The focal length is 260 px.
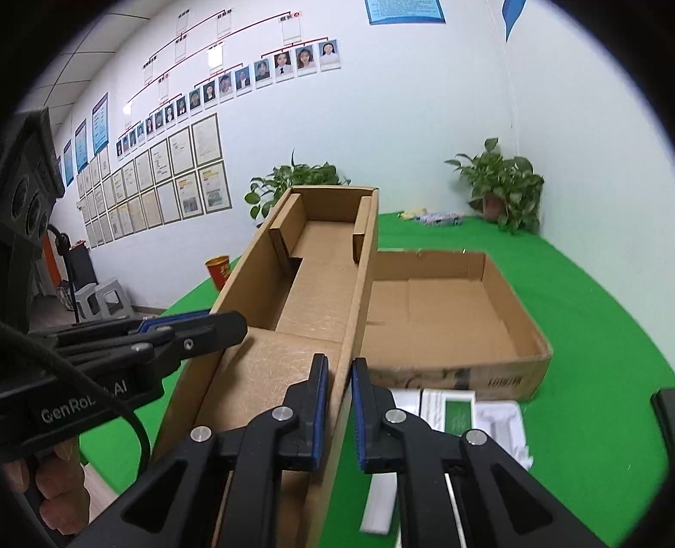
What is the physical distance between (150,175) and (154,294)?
1127 millimetres

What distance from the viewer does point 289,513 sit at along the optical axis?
0.262ft

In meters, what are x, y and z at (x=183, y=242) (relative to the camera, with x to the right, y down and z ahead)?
(-1.148, -0.255, 1.734)

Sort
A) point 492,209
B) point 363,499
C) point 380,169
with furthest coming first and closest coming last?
point 380,169 > point 492,209 > point 363,499

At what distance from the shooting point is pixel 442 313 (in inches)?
17.45

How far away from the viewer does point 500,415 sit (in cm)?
21.8

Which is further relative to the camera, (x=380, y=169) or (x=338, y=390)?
(x=380, y=169)

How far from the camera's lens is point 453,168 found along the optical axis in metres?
1.14

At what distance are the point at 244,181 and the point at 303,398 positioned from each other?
157.0 cm

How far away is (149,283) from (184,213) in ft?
3.13

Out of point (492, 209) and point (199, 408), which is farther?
point (492, 209)

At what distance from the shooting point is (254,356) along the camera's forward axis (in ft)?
0.44

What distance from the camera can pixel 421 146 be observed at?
3.726 feet

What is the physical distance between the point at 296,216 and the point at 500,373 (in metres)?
0.26

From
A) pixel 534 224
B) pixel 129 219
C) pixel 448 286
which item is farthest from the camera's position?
pixel 129 219

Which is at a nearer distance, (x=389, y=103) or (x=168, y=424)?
(x=168, y=424)

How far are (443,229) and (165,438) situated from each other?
1041 mm

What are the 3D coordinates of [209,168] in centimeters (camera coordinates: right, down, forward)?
(-81.1, -69.0, 145.1)

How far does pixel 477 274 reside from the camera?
52.3cm

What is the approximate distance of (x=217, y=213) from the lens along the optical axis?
156.8 cm

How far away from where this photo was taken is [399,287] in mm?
551

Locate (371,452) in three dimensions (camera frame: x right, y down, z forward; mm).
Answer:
(10, 50, 61)

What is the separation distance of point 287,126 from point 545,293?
4.464ft
